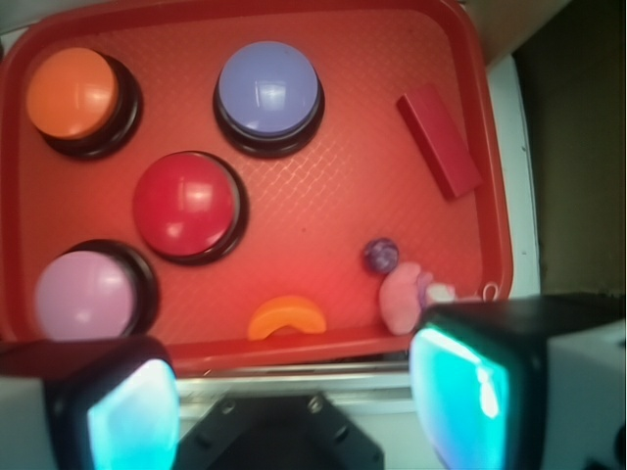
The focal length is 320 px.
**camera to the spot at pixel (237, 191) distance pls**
232 millimetres

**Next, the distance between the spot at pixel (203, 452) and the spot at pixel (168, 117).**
249 millimetres

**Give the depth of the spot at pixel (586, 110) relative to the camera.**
222 millimetres

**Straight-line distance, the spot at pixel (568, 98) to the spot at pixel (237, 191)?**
272 millimetres

